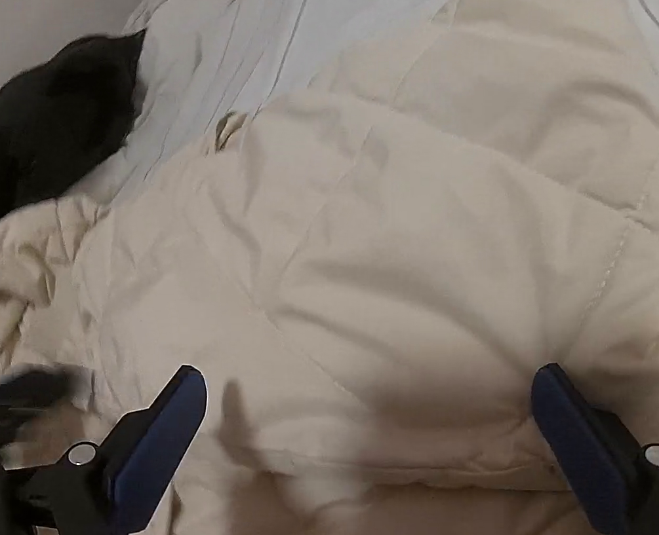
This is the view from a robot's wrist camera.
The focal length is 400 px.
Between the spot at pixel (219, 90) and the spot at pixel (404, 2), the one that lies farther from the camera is the spot at pixel (219, 90).
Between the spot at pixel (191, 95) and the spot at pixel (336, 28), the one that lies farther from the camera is the spot at pixel (191, 95).
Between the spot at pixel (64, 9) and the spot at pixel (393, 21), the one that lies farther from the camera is the spot at pixel (64, 9).
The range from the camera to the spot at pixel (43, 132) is 41 centimetres.
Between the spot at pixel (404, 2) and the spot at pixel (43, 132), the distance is 47 centimetres.
